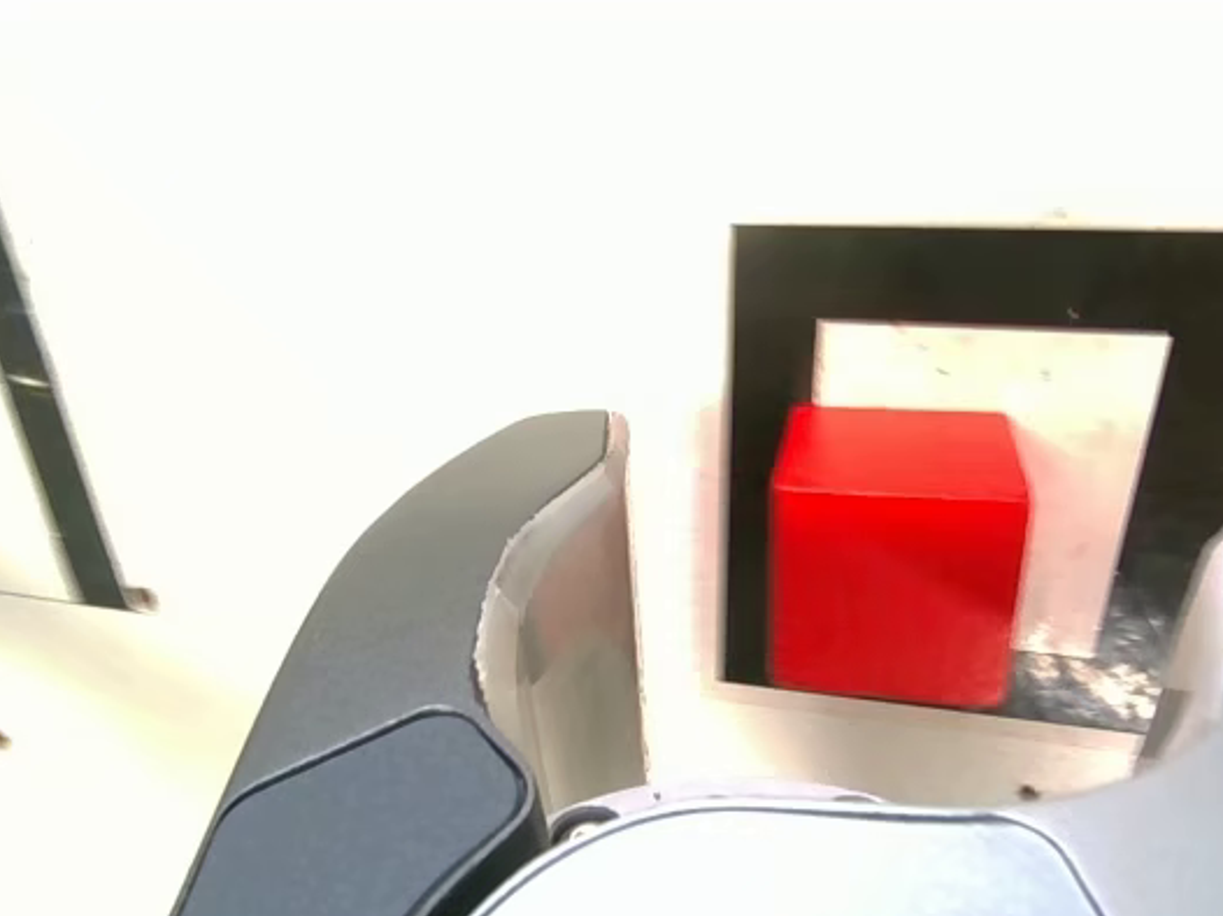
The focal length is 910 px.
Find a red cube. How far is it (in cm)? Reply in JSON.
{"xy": [896, 505], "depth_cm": 14.6}
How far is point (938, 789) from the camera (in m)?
0.218
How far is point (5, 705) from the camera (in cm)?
29.5
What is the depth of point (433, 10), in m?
0.168
